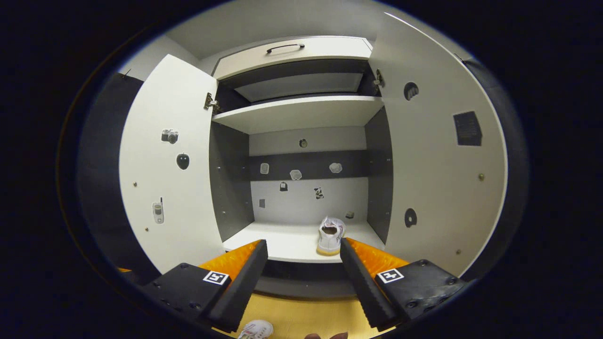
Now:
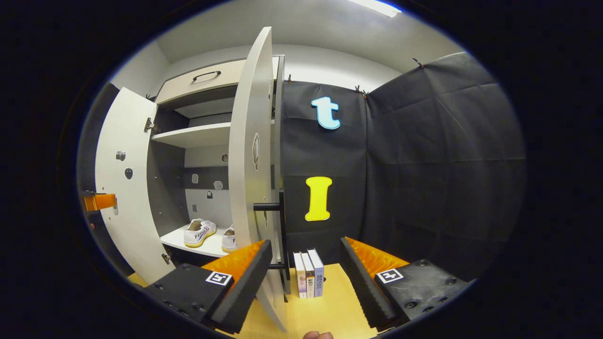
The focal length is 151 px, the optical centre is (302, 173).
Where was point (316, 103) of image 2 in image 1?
hidden
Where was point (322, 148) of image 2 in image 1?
hidden
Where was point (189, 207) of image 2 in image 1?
[255, 203]
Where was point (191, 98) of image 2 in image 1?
[263, 72]
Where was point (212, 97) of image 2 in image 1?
[291, 72]
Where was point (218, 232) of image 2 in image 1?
[298, 229]
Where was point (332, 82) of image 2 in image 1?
hidden
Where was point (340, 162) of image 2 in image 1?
hidden
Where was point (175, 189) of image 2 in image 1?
[240, 182]
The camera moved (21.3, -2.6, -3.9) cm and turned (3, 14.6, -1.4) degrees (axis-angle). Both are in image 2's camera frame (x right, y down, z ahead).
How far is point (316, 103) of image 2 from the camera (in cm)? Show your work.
Match in image 1: hidden, so can't triangulate
Depth ≈ 99.8 cm
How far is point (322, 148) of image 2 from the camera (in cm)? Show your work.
Match in image 1: hidden, so can't triangulate
Depth ≈ 99.0 cm
